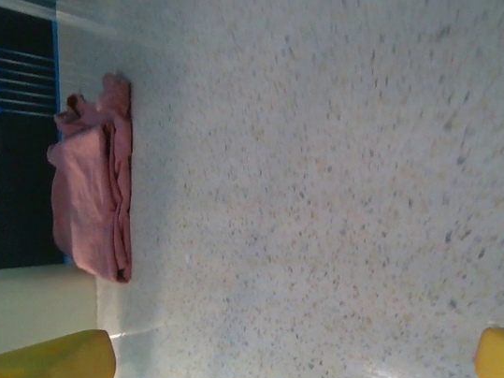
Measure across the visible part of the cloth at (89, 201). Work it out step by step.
True size ≈ 23.7 cm
Opposite edges: (89, 103), (89, 271)
Size in the image = 271 − 103 = 168 px
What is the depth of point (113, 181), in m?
0.449
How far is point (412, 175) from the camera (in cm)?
18.3
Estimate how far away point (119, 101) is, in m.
0.427
